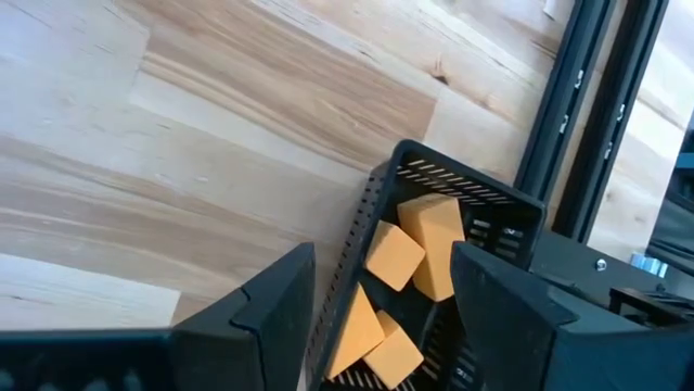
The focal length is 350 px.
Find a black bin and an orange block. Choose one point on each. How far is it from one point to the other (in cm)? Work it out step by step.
Black bin: pixel (502, 216), depth ≈ 24.0 cm
Orange block: pixel (394, 360), depth ≈ 21.4 cm
Gap across the image ≈ 11.5 cm
Depth gap = 24.0 - 21.4 = 2.6 cm
Distance = sqrt(gap across the image^2 + depth gap^2) = sqrt(11.5^2 + 2.6^2) = 11.8 cm
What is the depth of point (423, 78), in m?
0.239
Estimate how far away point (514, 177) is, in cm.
27.7
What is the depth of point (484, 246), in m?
0.246
